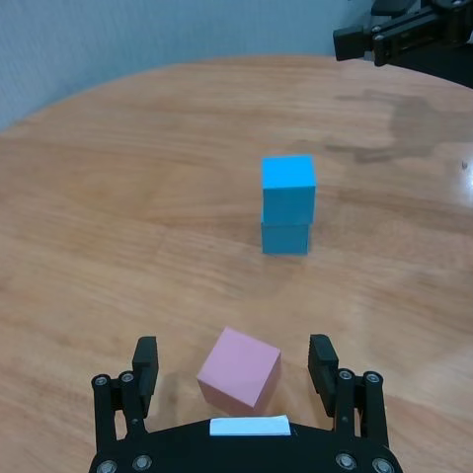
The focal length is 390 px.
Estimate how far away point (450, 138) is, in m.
0.32
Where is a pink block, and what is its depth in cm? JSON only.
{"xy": [239, 369], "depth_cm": 18.0}
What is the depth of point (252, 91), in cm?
42.2
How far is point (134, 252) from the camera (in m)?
0.28
